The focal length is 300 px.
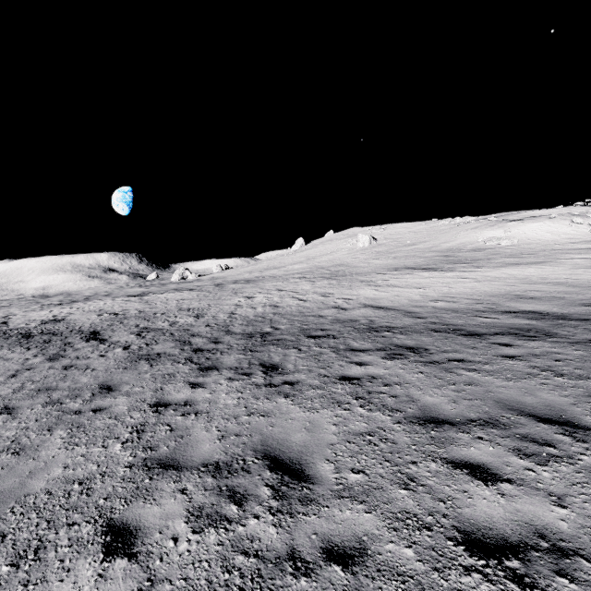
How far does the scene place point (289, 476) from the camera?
380 centimetres

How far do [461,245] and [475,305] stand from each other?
25.2m

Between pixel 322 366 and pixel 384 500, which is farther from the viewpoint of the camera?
pixel 322 366

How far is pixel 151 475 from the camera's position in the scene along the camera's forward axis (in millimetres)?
4059

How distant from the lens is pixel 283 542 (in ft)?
9.53

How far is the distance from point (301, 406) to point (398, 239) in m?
49.0

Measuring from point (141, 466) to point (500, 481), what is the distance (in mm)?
4673

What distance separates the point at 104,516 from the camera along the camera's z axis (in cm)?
342

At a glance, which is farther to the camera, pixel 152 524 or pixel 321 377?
pixel 321 377

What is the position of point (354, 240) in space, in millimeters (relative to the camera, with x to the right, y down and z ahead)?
(11646, -10912, 58688)

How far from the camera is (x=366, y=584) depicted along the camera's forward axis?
247 centimetres

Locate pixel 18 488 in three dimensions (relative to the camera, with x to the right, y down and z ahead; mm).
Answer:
(-3773, 2627, 4031)

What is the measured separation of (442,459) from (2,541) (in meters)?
5.17

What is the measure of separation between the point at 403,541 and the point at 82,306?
36.1 meters

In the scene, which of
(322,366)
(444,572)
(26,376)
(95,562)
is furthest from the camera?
(26,376)

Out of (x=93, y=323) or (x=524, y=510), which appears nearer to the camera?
(x=524, y=510)

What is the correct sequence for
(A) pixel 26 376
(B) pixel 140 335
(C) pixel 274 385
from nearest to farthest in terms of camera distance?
(C) pixel 274 385 → (A) pixel 26 376 → (B) pixel 140 335

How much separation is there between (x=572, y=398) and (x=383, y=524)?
4.44 meters

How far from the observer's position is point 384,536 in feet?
9.43

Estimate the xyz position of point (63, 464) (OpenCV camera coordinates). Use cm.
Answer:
(-352, 256, 448)

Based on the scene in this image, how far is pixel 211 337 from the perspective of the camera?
39.9 ft

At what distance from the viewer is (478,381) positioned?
6.04m

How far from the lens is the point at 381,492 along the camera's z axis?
11.2ft
